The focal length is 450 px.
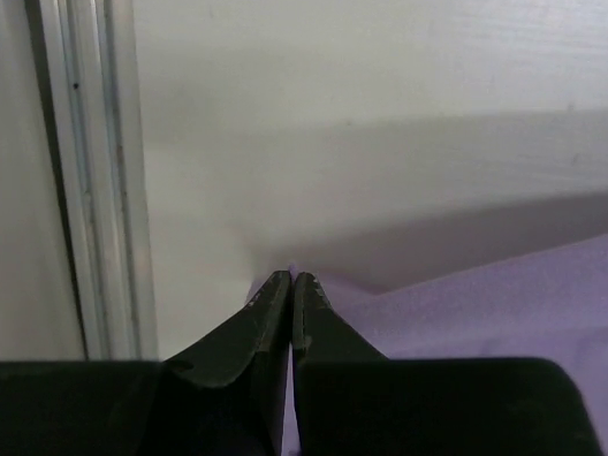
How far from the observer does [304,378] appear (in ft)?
0.111

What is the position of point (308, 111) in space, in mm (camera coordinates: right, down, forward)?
(2, -55, 211)

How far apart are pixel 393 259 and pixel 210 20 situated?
0.144 m

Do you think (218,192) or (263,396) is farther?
(218,192)

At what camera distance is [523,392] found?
3.2cm

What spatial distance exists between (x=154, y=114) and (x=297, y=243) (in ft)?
0.312

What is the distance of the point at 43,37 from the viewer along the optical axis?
0.738 feet

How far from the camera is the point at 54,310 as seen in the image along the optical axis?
30.1 cm

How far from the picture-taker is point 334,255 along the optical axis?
234 mm

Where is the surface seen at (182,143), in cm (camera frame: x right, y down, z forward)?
(-6.0, -4.2, 22.3)

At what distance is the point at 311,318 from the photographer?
0.099 m

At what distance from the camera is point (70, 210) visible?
0.885 ft

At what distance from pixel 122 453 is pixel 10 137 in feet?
0.901

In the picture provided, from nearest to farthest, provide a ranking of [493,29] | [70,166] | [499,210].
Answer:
[493,29], [499,210], [70,166]

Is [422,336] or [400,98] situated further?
[422,336]

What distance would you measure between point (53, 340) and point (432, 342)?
25.0 centimetres

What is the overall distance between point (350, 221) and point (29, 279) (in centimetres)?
20.6

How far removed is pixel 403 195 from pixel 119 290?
0.176 metres

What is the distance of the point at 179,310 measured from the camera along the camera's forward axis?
0.255 meters

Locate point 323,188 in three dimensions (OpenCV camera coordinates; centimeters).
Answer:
(0.9, -2.0, 22.3)

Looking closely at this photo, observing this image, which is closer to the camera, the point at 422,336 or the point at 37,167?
the point at 422,336

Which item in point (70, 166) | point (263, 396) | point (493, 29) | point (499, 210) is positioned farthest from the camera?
point (70, 166)

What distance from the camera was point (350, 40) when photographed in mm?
199
